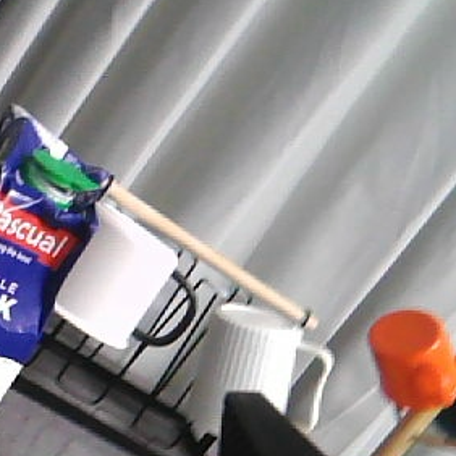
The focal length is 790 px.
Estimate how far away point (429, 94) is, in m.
0.833
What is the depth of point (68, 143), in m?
0.816
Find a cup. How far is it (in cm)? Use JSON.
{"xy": [421, 371], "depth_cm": 72.4}
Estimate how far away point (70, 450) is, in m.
0.597
